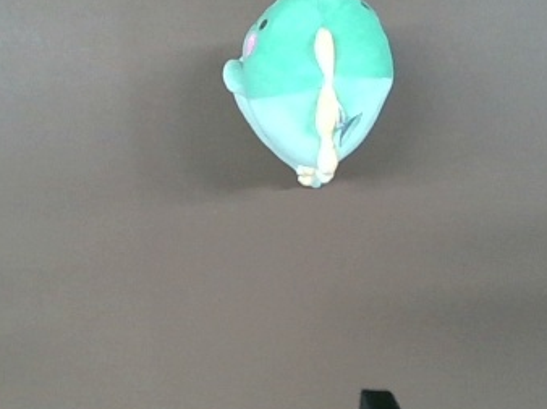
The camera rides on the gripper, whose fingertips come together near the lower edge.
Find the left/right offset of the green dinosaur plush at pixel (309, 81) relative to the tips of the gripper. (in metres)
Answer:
Right 0.069m
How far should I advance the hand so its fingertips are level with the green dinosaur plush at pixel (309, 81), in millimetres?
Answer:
Approximately 249mm
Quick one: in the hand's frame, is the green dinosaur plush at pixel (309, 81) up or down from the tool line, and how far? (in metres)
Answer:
Up 0.093m
